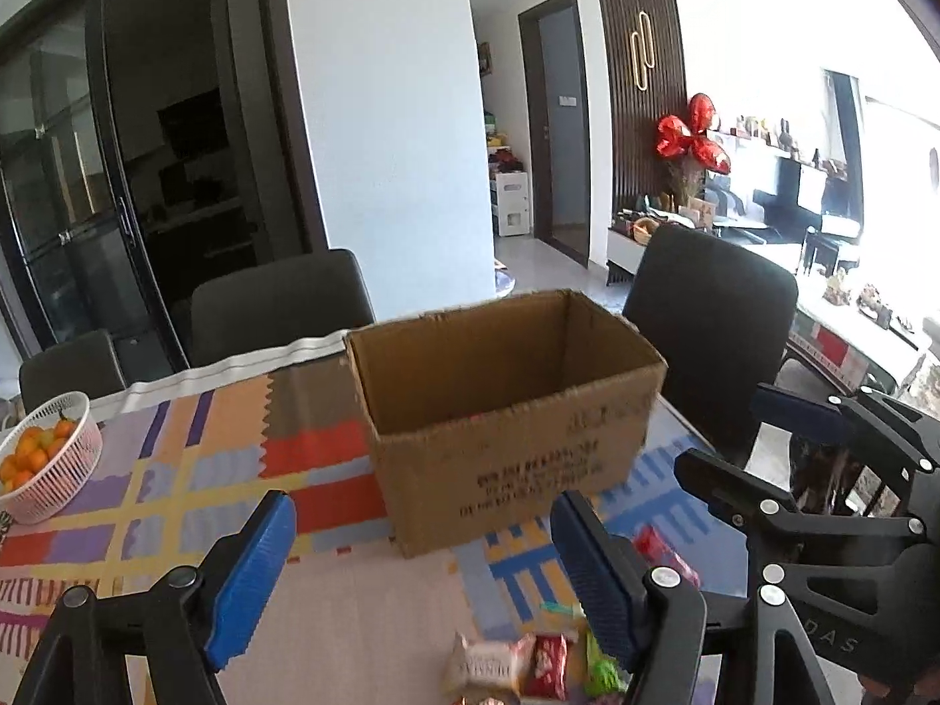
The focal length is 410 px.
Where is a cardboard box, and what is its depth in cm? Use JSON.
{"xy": [477, 457], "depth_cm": 27.1}
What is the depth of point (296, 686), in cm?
24.4
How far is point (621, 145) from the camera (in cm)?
195.4
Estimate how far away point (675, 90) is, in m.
1.712
